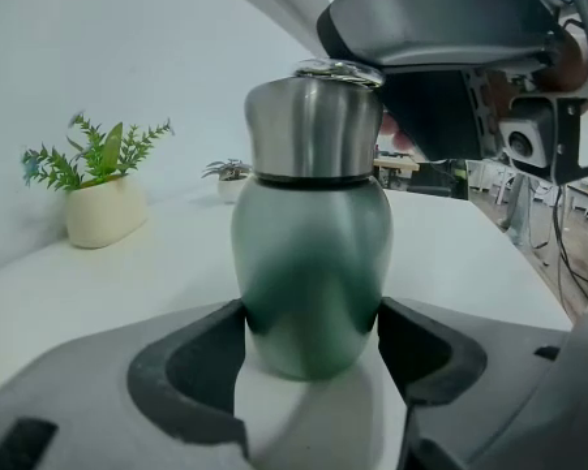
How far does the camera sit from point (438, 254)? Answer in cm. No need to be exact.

Roughly 19 cm.

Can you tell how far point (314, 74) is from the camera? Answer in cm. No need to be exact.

It's about 4 cm away.

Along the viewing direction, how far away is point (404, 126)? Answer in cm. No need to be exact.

Roughly 10 cm.

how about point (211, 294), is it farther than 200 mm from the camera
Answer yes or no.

no

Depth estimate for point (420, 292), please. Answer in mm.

Looks like 149 mm.

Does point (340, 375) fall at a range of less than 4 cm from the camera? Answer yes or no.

no

